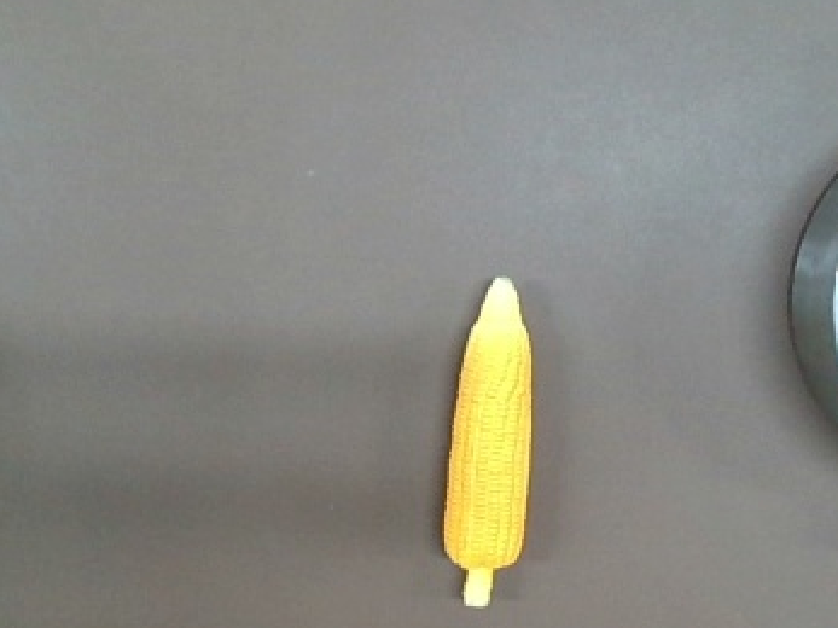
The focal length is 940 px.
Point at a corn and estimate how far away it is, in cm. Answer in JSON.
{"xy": [489, 448], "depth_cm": 56.7}
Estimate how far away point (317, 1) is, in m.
0.566
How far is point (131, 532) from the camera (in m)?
0.631
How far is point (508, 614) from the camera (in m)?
0.629
